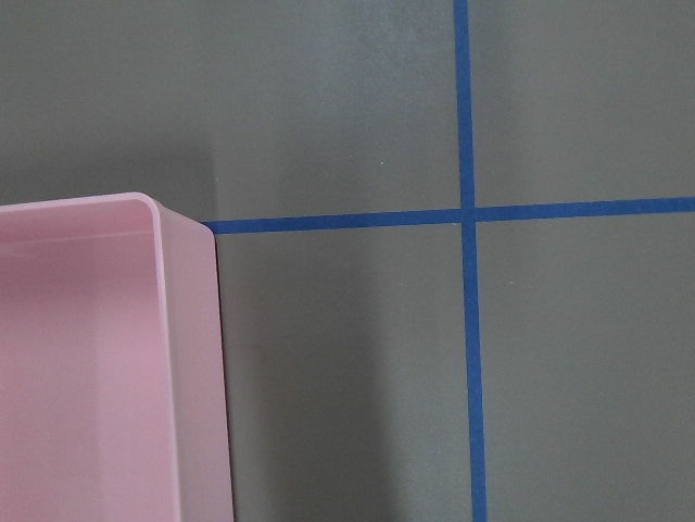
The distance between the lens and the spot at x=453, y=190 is 0.361 metres.
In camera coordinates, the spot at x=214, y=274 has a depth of 0.373 metres.
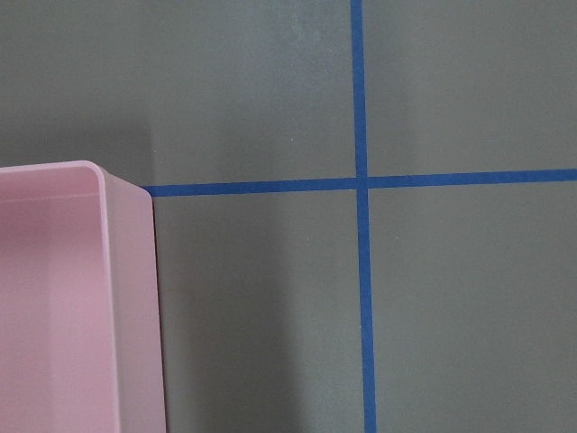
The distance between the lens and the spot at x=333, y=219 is 0.368 metres.
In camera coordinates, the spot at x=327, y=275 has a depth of 0.367 metres.
